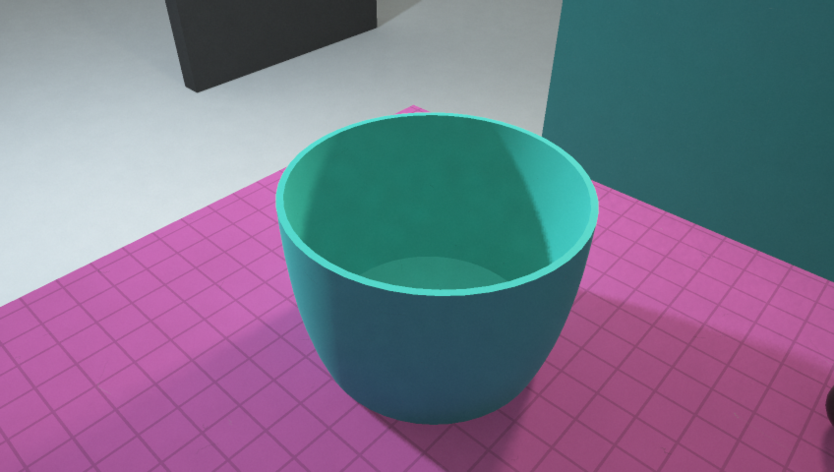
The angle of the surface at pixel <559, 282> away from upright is 0°.
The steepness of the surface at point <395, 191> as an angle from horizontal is 85°.
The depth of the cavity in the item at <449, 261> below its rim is 10.2 centimeters.
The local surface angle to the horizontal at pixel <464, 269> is 0°.
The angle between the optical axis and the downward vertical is 52°.
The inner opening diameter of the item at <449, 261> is 15.4 centimeters.
